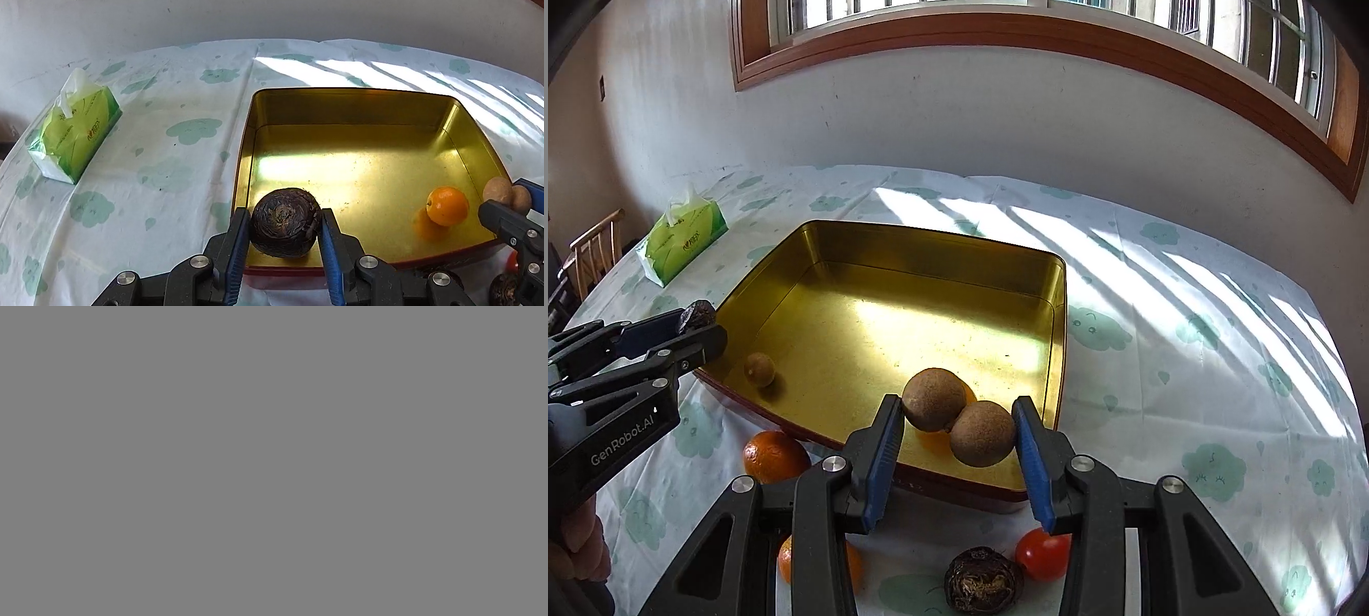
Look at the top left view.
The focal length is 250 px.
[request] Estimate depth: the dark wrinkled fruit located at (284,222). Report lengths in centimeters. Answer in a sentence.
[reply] The dark wrinkled fruit located at (284,222) is at a depth of 10.8 cm.
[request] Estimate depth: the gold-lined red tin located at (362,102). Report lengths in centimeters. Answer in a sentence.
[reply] The gold-lined red tin located at (362,102) is at a depth of 25.3 cm.
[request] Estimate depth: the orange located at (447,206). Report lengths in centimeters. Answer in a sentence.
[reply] The orange located at (447,206) is at a depth of 16.6 cm.
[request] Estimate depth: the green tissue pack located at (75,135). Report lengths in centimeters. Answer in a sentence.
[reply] The green tissue pack located at (75,135) is at a depth of 22.3 cm.
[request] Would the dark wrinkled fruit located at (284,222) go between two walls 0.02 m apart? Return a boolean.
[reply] false
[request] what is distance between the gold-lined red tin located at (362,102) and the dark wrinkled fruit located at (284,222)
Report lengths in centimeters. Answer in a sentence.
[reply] The distance from the gold-lined red tin located at (362,102) to the dark wrinkled fruit located at (284,222) is 18.7 cm.
